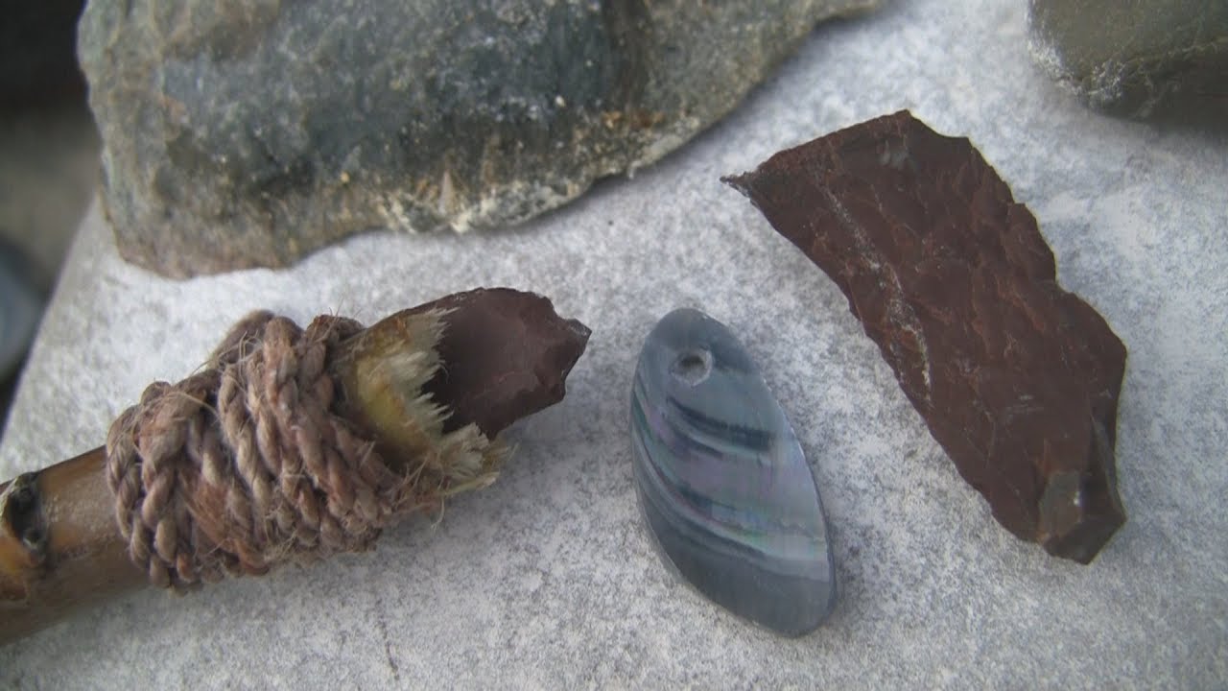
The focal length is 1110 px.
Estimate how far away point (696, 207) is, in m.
0.169
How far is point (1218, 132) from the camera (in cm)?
16.4
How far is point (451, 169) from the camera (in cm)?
16.4
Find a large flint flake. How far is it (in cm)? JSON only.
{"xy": [963, 318], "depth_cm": 14.7}
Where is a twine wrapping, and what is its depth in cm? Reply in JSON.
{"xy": [249, 463], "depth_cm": 13.2}
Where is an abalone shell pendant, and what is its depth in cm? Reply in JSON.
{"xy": [727, 479], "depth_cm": 14.4}
